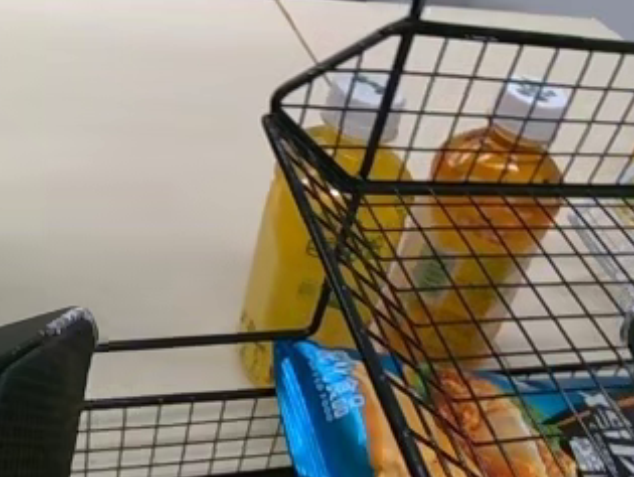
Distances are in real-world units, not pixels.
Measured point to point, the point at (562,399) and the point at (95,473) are 7.8 inches apart.
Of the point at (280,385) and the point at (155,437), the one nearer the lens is the point at (280,385).
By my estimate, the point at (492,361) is 16.0 inches from the camera.
